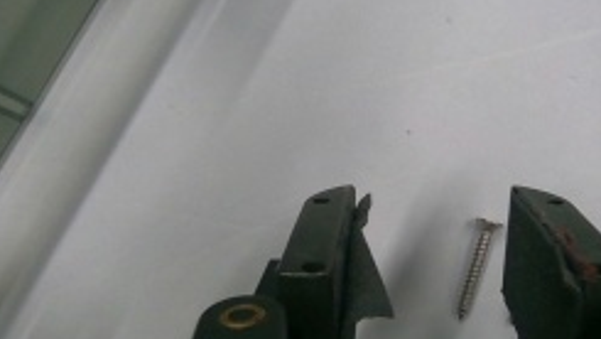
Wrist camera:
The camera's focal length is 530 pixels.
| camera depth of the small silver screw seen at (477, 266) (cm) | 12.2 |
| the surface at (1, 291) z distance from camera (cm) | 13.6 |
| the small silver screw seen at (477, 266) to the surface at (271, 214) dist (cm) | 5.1 |
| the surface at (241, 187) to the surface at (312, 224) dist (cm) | 4.9 |
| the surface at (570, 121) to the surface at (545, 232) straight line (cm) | 5.9 |
